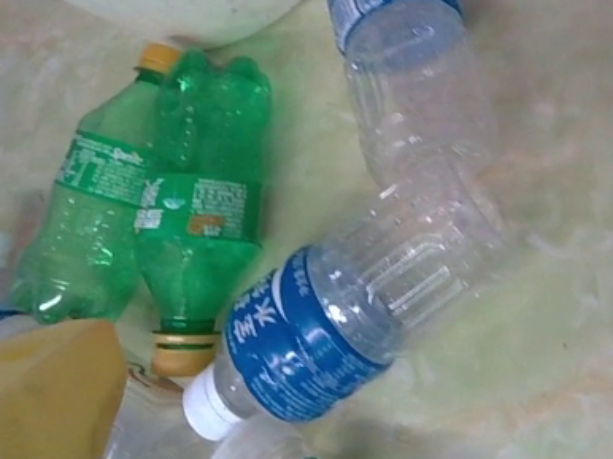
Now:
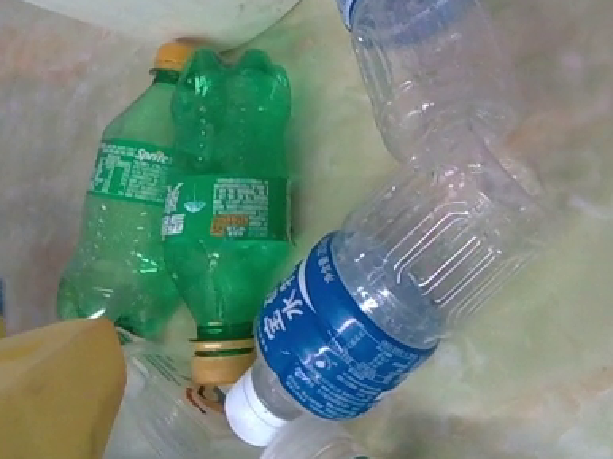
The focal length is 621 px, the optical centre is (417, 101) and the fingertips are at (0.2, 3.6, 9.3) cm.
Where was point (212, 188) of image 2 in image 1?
[192, 187]
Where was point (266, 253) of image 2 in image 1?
[236, 253]
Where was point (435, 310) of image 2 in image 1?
[400, 330]
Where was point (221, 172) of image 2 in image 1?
[202, 172]
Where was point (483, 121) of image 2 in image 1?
[459, 156]
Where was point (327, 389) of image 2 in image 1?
[290, 394]
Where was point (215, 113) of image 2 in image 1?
[199, 115]
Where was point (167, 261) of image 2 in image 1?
[137, 254]
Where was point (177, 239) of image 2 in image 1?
[152, 233]
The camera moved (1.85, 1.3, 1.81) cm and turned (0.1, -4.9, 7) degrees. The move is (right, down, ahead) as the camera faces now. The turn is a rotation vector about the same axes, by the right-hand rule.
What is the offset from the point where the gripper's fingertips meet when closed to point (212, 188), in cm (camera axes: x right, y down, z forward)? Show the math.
Same point in image 1: (192, 187)
Lens distortion: small
Corrected for the turn = (192, 187) rotated by (-0.1, 4.9, -7) degrees = (262, 209)
Parallax in x = 262 - 212 = 50 px
Pixels from centre = 262 - 417 = -155 px
Depth = (focal length * move right - pixels from centre * move ahead) / parallax = (621 * 1.85 - (-155) * 1.81) / 50 = (1148.85 - (-280.55)) / 50 = 1429.4 / 50 = 28.6 cm
Right of the camera = (x - centre x) * depth / focal length = (212 - 417) * 28.6 / 621 = -9.4 cm
Down from the camera = (y - centre y) * depth / focal length = (188 - 101) * 28.6 / 621 = 4.0 cm
Offset = (right, down, depth) - fingertips = (-9.4, 4.0, 28.6) - (0.2, 3.6, 9.3) = (-9.6, 0.4, 19.3) cm
Between the fingers? no
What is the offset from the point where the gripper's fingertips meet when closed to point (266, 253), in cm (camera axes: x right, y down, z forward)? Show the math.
Same point in image 1: (236, 253)
Lens distortion: small
Corrected for the turn = (236, 253) rotated by (-0.1, 4.9, -7) degrees = (312, 268)
Parallax in x = 312 - 266 = 46 px
Pixels from centre = 312 - 417 = -105 px
Depth = (focal length * move right - pixels from centre * move ahead) / parallax = (621 * 1.85 - (-105) * 1.81) / 46 = (1148.85 - (-190.05)) / 46 = 1338.9 / 46 = 29.1 cm
Right of the camera = (x - centre x) * depth / focal length = (266 - 417) * 29.1 / 621 = -7.1 cm
Down from the camera = (y - centre y) * depth / focal length = (253 - 101) * 29.1 / 621 = 7.1 cm
Offset = (right, down, depth) - fingertips = (-7.1, 7.1, 29.1) - (0.2, 3.6, 9.3) = (-7.3, 3.5, 19.8) cm
Between the fingers? no
